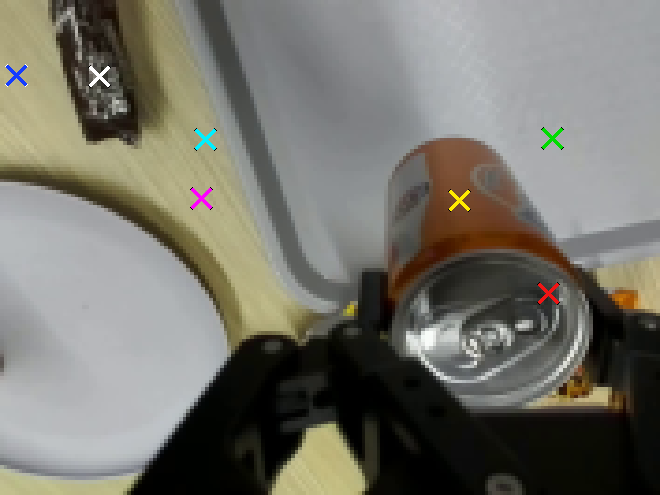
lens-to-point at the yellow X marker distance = 15 cm
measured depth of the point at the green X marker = 31 cm
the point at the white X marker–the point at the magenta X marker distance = 9 cm
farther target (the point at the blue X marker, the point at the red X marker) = the point at the blue X marker
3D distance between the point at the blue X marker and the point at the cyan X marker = 11 cm
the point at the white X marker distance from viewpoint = 29 cm
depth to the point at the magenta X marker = 35 cm
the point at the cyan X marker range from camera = 33 cm
